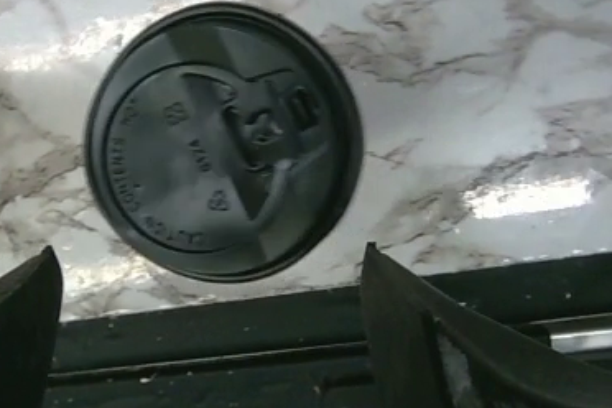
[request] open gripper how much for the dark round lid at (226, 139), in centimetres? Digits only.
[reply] 8.5
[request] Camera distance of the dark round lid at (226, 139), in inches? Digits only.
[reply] 7.8
